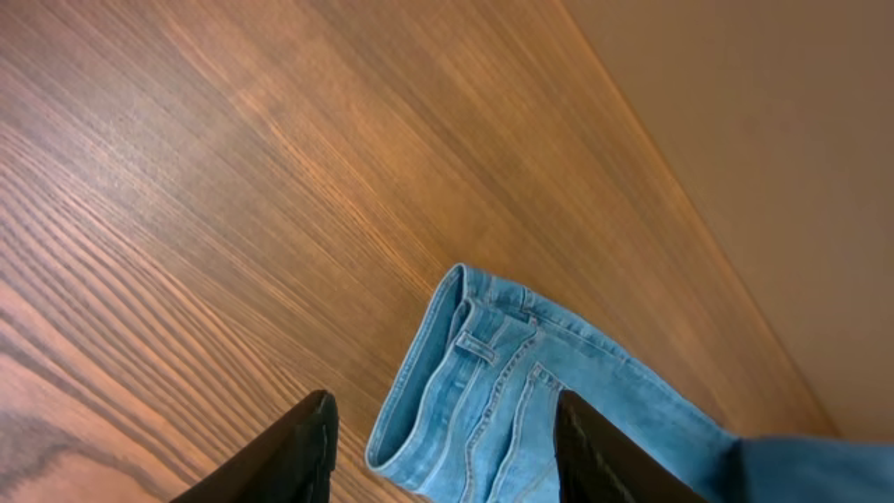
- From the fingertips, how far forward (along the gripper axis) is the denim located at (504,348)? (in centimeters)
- approx. 27.0 centimeters
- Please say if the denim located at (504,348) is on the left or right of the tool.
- right
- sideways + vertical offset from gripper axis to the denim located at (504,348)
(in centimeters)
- right: 5.3 centimeters; down: 19.5 centimeters
